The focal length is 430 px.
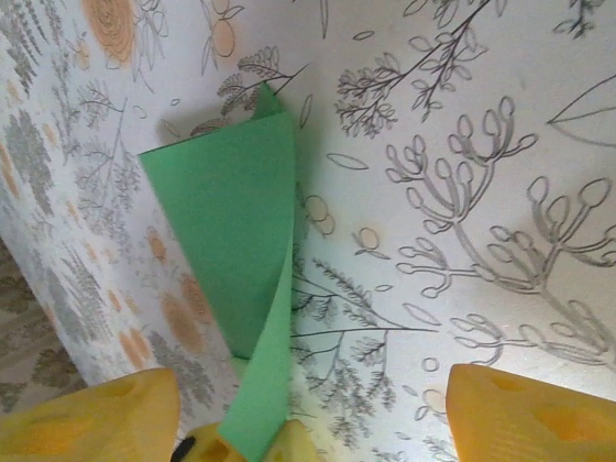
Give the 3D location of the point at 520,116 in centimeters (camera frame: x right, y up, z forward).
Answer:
(4.1, 2.2, 8.3)

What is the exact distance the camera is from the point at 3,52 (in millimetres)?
291

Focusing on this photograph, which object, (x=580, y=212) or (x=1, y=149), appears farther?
(x=1, y=149)

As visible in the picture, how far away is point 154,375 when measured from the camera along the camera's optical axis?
85 millimetres

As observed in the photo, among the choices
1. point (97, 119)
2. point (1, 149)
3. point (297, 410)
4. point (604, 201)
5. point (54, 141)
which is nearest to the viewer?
point (604, 201)

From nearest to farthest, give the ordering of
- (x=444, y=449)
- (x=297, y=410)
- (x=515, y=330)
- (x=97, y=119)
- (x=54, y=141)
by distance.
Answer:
1. (x=515, y=330)
2. (x=444, y=449)
3. (x=297, y=410)
4. (x=97, y=119)
5. (x=54, y=141)

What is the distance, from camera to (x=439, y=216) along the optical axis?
0.104 m

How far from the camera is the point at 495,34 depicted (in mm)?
80

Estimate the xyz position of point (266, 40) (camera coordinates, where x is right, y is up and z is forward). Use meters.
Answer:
(-0.012, 0.054, 0.120)

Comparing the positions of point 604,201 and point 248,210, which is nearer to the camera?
point 604,201

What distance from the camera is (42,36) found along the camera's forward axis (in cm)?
23.4

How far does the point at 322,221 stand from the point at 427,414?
7.0 cm

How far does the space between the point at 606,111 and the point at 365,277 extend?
0.076 m

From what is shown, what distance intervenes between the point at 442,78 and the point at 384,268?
0.055 m

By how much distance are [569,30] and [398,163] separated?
0.045 m

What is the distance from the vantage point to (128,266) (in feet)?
0.939

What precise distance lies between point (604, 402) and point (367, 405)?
9.7cm

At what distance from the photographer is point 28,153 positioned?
1.162ft

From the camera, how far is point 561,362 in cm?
9.7

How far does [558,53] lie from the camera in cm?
7.4

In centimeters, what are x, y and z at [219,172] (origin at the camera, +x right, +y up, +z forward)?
(-3.1, 2.0, 14.8)

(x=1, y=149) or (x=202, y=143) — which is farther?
(x=1, y=149)
